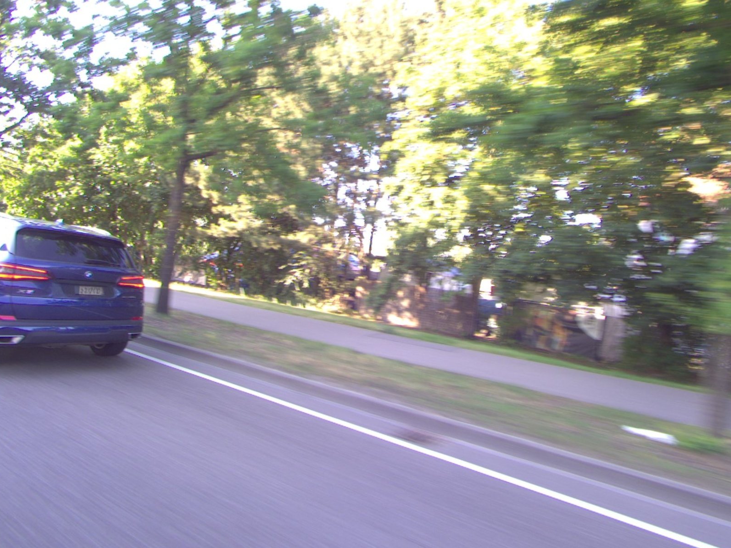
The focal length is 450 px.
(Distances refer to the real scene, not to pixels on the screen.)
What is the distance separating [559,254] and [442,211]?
5.81 m

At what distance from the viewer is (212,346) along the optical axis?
7518 mm

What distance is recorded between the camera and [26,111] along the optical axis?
50.7ft

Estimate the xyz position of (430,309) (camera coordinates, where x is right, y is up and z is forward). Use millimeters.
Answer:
(2899, -1519, 19893)

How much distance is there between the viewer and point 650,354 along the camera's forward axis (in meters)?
14.2

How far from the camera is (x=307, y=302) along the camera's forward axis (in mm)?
23353

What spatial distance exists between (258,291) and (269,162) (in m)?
17.0

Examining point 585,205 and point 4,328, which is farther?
point 585,205

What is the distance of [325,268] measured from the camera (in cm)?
2291

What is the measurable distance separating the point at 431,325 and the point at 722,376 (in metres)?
15.2

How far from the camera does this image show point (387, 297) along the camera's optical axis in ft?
56.6

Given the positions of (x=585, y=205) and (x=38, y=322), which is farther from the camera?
(x=585, y=205)

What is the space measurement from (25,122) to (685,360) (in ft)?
79.7

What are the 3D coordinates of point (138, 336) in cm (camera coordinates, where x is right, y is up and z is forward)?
(-271, -72, 548)

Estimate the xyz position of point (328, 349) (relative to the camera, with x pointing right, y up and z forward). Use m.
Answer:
(-0.73, -1.43, 8.86)

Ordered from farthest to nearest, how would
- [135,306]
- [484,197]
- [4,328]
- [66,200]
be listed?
[66,200] → [484,197] → [135,306] → [4,328]

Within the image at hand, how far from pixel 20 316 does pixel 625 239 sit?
1065 cm

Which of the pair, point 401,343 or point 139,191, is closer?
point 401,343

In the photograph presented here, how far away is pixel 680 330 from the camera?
14.9 metres

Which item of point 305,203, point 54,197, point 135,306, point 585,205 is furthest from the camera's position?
point 54,197

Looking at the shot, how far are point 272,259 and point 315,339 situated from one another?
44.6 ft

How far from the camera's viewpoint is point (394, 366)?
308 inches

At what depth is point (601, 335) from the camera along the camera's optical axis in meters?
16.2
